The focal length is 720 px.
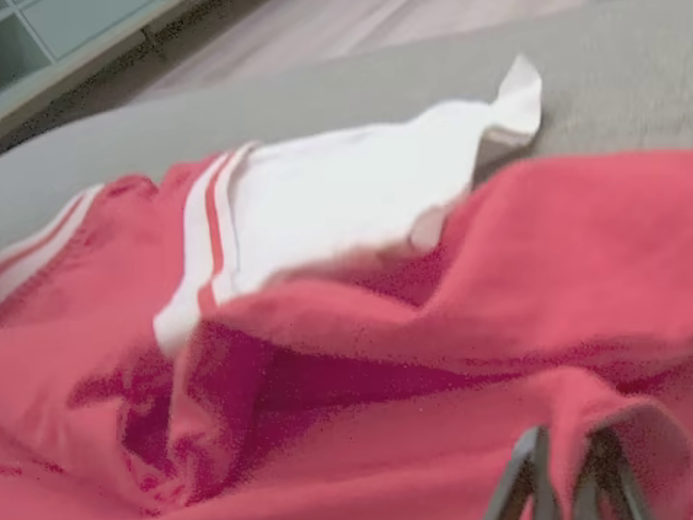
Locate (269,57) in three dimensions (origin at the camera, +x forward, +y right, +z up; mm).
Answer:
(2163, -184, 530)

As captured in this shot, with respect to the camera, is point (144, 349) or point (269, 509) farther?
point (144, 349)

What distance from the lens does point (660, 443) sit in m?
0.09

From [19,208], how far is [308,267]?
0.998 feet

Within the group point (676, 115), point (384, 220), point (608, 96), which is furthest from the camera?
point (608, 96)

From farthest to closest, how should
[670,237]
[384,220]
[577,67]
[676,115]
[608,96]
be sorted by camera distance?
[577,67]
[608,96]
[676,115]
[384,220]
[670,237]

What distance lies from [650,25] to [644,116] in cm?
8.4

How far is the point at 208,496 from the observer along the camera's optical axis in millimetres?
149

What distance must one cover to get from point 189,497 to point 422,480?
50mm

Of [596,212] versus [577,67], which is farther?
[577,67]

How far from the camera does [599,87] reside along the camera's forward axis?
0.24m

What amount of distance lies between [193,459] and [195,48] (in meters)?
2.57

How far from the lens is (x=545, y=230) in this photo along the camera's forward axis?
128 millimetres

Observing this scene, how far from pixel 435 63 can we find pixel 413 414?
0.23 m

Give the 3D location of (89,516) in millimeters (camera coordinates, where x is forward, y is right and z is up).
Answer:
(160, -52, -53)

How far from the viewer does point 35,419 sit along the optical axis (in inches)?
6.94

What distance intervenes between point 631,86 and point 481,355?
149 millimetres

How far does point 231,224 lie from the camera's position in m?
0.25

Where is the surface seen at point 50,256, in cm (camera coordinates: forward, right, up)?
(29.3, -10.1, -0.1)

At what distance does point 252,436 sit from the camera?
0.16 meters

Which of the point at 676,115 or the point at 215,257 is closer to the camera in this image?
the point at 676,115

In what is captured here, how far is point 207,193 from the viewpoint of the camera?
271 millimetres

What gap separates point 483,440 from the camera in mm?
122
